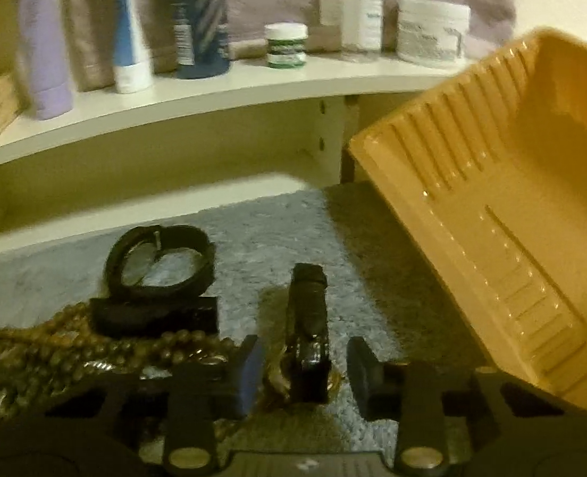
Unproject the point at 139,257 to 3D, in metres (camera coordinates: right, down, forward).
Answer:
(-0.095, 0.011, 0.231)

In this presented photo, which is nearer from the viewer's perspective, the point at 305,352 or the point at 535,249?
the point at 305,352

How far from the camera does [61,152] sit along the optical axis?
322mm

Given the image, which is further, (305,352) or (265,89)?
(265,89)

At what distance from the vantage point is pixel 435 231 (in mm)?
217

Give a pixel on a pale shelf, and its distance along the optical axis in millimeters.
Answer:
[211,92], 243 millimeters

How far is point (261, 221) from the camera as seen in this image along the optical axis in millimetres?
285

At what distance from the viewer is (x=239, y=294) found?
23.0cm

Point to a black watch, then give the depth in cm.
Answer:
(158, 257), 24.9 cm

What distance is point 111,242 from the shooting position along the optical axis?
272 mm

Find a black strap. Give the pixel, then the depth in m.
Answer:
(309, 321), 0.174 m

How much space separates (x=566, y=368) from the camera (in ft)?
0.553

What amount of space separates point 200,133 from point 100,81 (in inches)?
4.25

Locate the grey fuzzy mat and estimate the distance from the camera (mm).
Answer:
(264,241), 268 mm

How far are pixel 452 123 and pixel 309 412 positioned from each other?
231 mm

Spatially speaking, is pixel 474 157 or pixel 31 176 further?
pixel 31 176

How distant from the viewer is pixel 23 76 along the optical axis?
26.1 cm

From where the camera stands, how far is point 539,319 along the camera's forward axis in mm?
195

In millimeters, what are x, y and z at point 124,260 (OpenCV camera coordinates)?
(-98, 12, 214)

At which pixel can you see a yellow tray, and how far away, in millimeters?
(477, 98), 270 millimeters

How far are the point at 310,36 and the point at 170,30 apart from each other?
11.9 centimetres

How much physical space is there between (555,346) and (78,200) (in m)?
0.398
